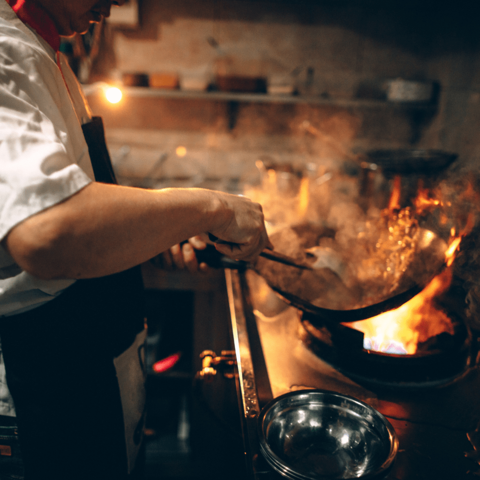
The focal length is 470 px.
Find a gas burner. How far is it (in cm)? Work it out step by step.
Pixel: (389, 365)
Edge pixels: (301, 340), (468, 365)
Span in the image = sqrt((468 - 301)^2 + (365 - 340)^2) = 169 px
Real span: about 28.6 cm
Distance = focal length * real span / span in the image = 470 * 28.6 / 169 = 79.5 cm
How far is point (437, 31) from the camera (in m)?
1.701
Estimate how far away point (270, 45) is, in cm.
175.4
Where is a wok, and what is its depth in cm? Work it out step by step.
Pixel: (368, 311)
Edge pixels: (198, 259), (439, 273)
Span in the image = sqrt((439 - 198)^2 + (273 - 259)^2) = 241 px
Real span: about 42.1 cm
Distance = focal length * real span / span in the image = 470 * 42.1 / 241 = 82.1 cm
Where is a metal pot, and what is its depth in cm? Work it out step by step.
Pixel: (403, 171)
Edge pixels: (359, 185), (457, 156)
Span in the image = sqrt((457 - 359)^2 + (185 - 156)^2) = 102 px
Real span: about 28.8 cm
Distance = focal length * real span / span in the image = 470 * 28.8 / 102 = 132.7 cm
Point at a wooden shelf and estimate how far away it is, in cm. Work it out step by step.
Pixel: (263, 98)
Edge pixels: (83, 88), (434, 105)
Span in the image = sqrt((434 - 83)^2 + (105 - 88)^2) = 351 px
Real span: about 120.7 cm
Distance = focal length * real span / span in the image = 470 * 120.7 / 351 = 161.6 cm
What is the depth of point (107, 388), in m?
0.741
